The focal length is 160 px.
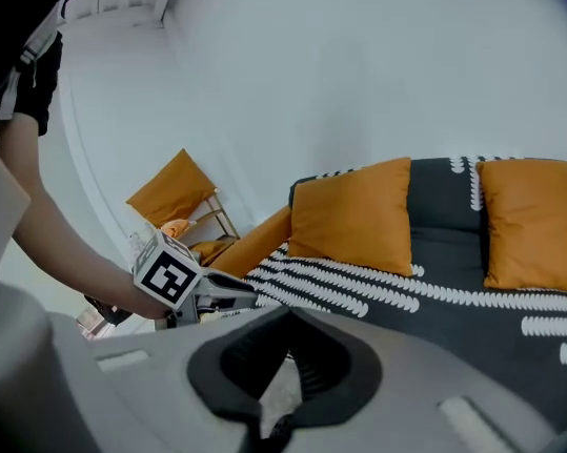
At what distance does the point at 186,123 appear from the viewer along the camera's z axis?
3.011ft

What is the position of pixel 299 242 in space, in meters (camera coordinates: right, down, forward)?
(0.068, 0.069, 0.673)

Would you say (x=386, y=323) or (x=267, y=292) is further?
(x=267, y=292)

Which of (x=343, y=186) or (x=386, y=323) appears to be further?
(x=343, y=186)

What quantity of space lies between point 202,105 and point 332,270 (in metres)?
1.43

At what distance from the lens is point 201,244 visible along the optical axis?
90.8 cm

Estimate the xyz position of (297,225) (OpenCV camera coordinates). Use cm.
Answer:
(6.1, -0.5, 69.4)

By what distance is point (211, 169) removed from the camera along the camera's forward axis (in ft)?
3.56

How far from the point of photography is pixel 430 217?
43.4cm

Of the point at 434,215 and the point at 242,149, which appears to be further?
the point at 242,149

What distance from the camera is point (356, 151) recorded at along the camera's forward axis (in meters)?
0.62

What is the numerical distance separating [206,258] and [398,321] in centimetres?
91.9

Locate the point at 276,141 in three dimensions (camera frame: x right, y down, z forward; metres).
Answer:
(-0.046, -0.492, 0.840)

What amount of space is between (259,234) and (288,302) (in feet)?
1.17

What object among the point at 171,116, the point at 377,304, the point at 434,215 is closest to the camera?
the point at 377,304

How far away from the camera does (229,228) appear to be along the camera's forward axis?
3.588 feet

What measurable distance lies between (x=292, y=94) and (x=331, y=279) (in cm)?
84.4

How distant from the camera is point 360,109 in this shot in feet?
1.67

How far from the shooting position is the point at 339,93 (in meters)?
0.52

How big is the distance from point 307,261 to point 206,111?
1302 millimetres

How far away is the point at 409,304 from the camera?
310 millimetres

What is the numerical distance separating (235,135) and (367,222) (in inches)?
40.15

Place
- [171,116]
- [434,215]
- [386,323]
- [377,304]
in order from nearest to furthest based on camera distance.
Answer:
[386,323], [377,304], [434,215], [171,116]
